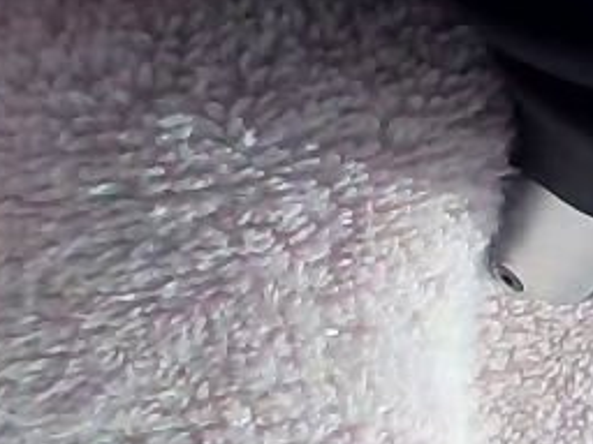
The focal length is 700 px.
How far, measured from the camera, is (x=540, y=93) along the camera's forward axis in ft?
0.30

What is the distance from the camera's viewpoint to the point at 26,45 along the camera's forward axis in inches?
4.34

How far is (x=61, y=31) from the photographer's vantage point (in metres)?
0.11

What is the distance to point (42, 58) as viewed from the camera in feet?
0.36

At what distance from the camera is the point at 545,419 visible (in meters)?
0.12

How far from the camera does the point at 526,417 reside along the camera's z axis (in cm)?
11.6
